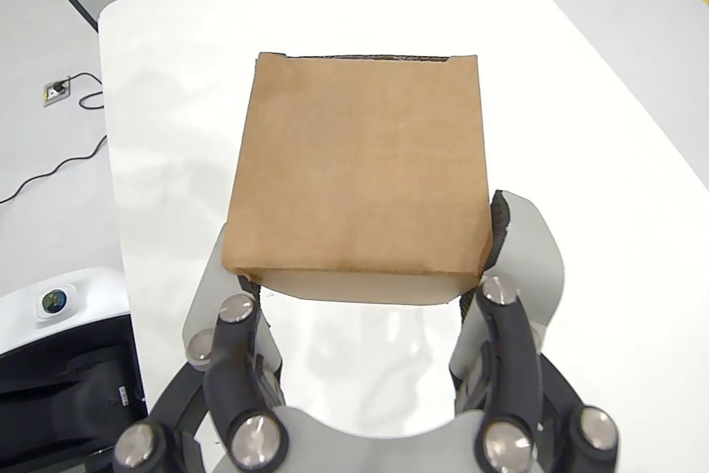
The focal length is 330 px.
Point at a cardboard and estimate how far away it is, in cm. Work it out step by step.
Location: (361, 196)
Opposite edges: (235, 177), (486, 180)
Apparent size = √((486 − 235)² + (180 − 177)²) = 251 px
Physical size ≈ 7.8 cm
Depth = focal length × physical size / apparent size = 330 × 7.8 / 251 = 10.3 cm
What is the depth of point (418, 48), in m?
0.422
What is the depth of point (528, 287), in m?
0.086
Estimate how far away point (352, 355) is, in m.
0.301
